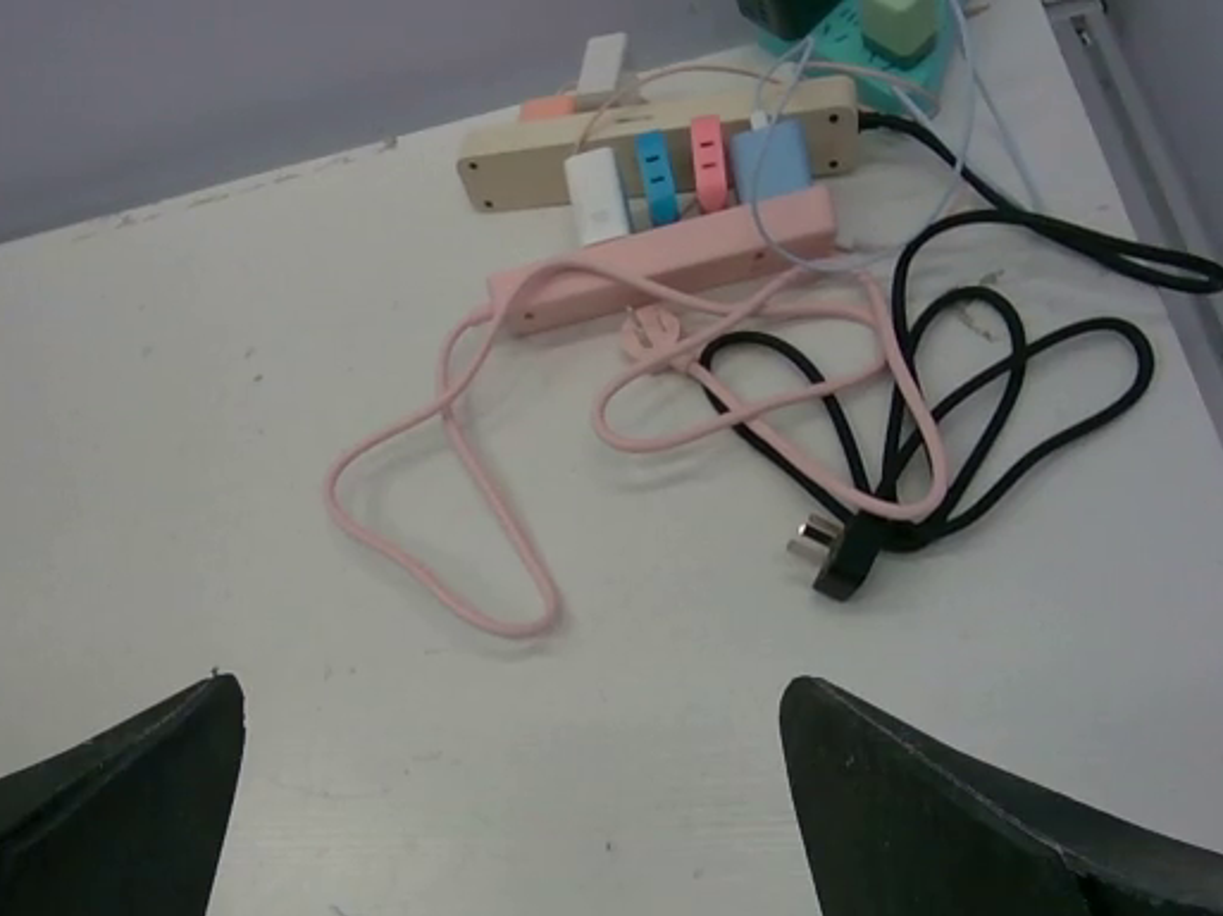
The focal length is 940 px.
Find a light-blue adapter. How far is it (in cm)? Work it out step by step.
Pixel: (775, 156)
Endpoints: (731, 167), (807, 155)
Size in the image = √((807 - 731)² + (167 - 155)²) = 77 px
True size ≈ 4.1 cm
Distance = focal length × true size / size in the image = 940 × 4.1 / 77 = 50.1 cm
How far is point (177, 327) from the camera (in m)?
0.68
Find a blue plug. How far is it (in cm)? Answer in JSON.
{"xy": [656, 175], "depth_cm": 53.6}
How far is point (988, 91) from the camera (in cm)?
56.6
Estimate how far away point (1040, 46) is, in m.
0.57
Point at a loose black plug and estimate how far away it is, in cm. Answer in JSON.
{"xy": [840, 561], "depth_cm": 43.8}
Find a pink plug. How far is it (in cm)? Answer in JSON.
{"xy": [709, 161], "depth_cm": 52.1}
